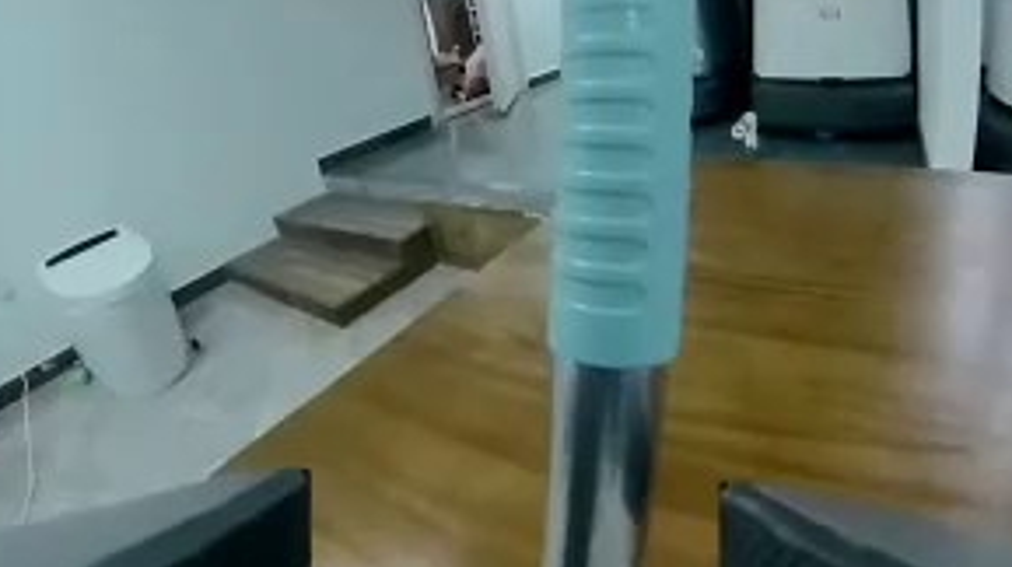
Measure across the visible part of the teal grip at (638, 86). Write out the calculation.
Actual size ≈ 2.0 cm
Edges: (566, 84), (692, 89)
Size in the image = √((692 − 566)² + (89 − 84)²) = 126 px
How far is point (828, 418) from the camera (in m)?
0.25
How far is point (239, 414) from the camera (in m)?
1.50
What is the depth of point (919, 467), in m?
0.20
